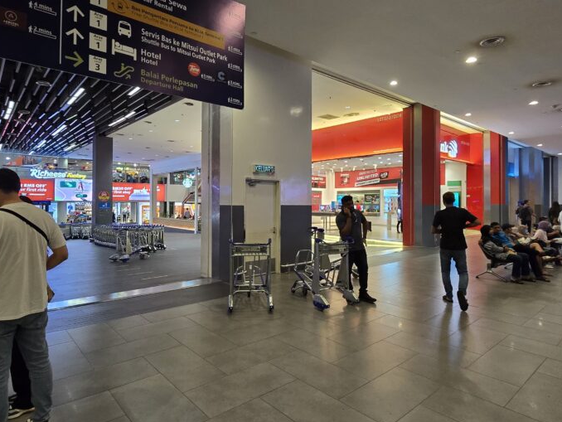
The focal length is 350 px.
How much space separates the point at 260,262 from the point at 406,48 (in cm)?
510

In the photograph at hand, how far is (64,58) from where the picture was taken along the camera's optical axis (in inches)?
106

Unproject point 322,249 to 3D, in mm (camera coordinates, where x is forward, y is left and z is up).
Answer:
(5228, -607, -572)

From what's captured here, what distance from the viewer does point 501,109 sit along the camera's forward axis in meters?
11.4

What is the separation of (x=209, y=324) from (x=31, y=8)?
353 centimetres

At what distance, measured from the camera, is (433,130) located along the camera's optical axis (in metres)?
11.8

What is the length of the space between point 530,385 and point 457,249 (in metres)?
2.37

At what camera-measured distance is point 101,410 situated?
2.43 meters

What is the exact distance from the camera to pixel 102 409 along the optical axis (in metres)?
2.45

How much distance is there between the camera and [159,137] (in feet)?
49.4

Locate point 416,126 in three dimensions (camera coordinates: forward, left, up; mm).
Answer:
(11542, -4442, 2823)

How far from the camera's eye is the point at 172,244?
45.0 feet

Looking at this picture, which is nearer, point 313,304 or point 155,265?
point 313,304

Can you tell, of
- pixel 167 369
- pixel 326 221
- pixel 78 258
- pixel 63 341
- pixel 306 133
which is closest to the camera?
pixel 167 369

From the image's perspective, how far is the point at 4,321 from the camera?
6.24ft

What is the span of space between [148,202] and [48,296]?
25.2m

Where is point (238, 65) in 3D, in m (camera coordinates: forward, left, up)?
(3.86, 0.50, 1.66)

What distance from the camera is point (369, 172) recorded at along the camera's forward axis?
20.9 metres

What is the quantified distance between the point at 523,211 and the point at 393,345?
38.5 feet

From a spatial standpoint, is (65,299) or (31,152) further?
(31,152)

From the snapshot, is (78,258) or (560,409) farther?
(78,258)

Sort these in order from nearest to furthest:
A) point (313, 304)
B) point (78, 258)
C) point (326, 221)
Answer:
point (313, 304)
point (78, 258)
point (326, 221)

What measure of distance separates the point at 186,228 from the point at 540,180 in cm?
2206
